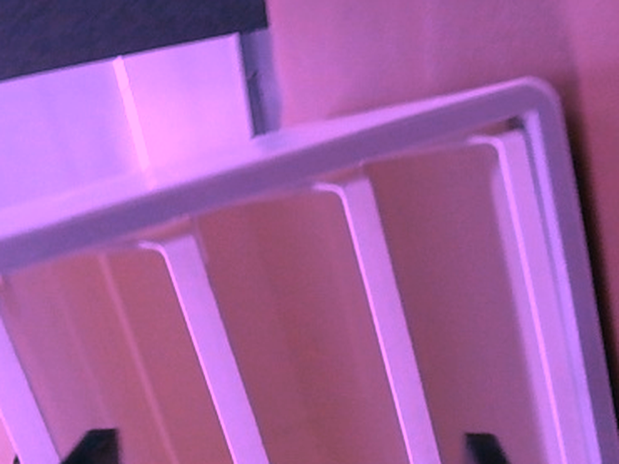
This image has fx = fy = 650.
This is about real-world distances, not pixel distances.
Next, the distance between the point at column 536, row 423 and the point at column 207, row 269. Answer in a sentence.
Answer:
The actual distance between the point at column 536, row 423 and the point at column 207, row 269 is close to 17.8 centimeters.
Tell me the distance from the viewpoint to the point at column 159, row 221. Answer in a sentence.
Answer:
Along the camera's viewing axis, the point at column 159, row 221 is 21.5 centimeters out.
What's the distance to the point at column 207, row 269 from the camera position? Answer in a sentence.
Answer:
The depth at the point at column 207, row 269 is 22.9 centimeters.
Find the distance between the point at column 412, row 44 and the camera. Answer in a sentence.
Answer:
From the lens, the point at column 412, row 44 is about 37.2 centimeters away.
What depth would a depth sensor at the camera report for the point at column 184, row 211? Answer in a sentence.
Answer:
From where the picture was taken, the point at column 184, row 211 is about 21.6 centimeters away.
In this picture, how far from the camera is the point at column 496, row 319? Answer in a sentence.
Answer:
The point at column 496, row 319 lies at roughly 30.8 centimeters from the camera.
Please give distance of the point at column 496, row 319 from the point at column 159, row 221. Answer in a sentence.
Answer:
The direct distance between the point at column 496, row 319 and the point at column 159, row 221 works out to 17.4 centimeters.
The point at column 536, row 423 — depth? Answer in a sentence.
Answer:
Measured from the camera, the point at column 536, row 423 is 30.2 centimeters away.
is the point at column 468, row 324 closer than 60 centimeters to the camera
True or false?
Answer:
true
